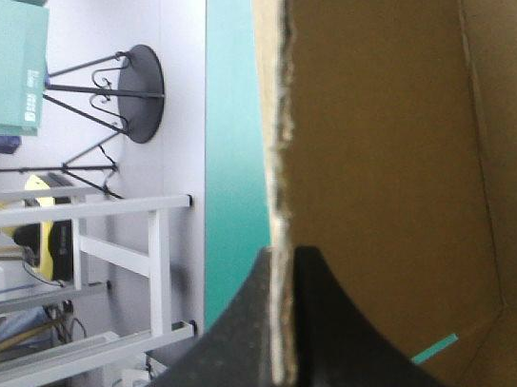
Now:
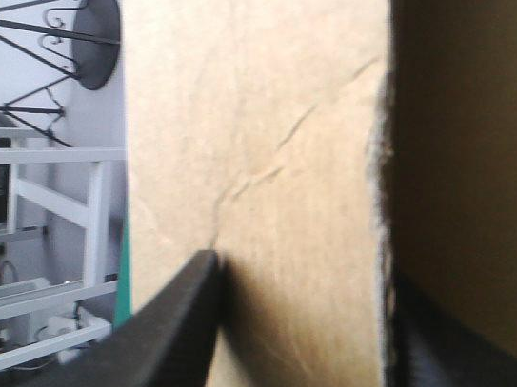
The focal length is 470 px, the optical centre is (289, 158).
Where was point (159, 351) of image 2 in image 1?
on the gripper
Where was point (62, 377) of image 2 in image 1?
on the gripper
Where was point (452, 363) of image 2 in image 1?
on the gripper
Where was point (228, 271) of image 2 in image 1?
moved
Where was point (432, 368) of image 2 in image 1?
on the gripper
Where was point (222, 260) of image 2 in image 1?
moved
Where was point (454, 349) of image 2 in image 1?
on the gripper
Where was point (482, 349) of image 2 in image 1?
on the gripper
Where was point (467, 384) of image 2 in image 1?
on the gripper
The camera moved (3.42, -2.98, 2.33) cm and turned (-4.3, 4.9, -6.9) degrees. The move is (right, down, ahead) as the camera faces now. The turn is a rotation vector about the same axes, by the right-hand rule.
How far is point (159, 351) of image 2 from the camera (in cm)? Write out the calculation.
Same point in image 1: it moves with the camera, so can't triangulate
Depth ≈ 7.2 cm
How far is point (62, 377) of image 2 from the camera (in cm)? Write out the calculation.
Same point in image 1: it moves with the camera, so can't triangulate
Depth ≈ 6.5 cm
